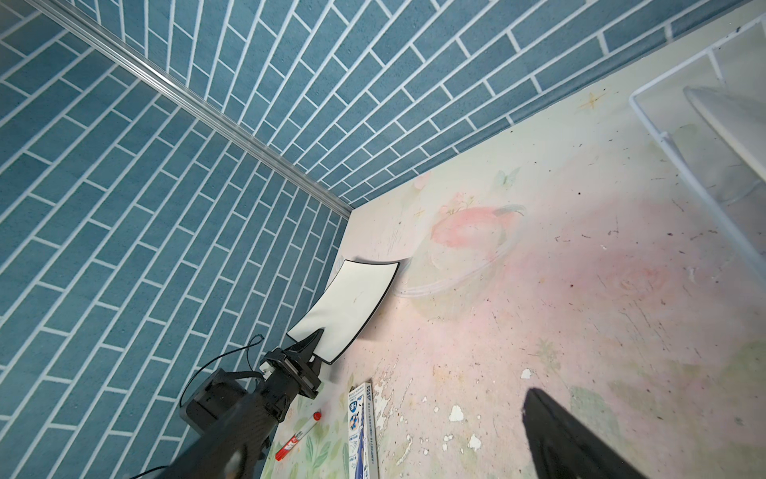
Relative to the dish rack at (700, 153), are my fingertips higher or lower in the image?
Lower
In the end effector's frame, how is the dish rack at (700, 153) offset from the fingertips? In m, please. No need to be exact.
0.32 to the right, 0.05 up and 0.22 forward
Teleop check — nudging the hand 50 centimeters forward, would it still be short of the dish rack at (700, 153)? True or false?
False
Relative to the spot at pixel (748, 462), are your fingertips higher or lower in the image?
Higher
